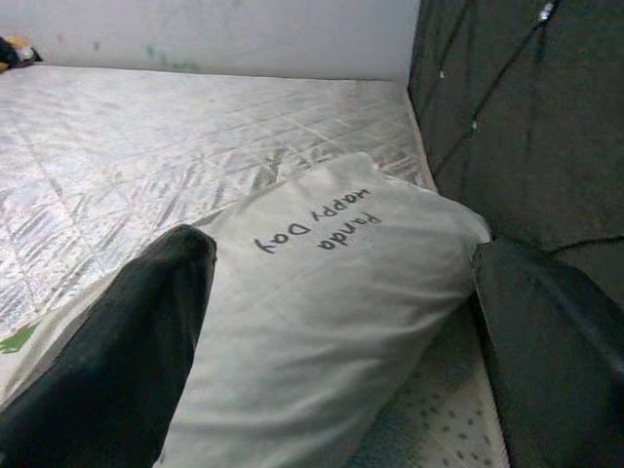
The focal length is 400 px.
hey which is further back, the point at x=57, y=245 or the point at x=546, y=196 the point at x=57, y=245
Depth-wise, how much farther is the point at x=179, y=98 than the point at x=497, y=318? around 1043mm
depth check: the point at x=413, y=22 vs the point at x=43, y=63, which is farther the point at x=43, y=63
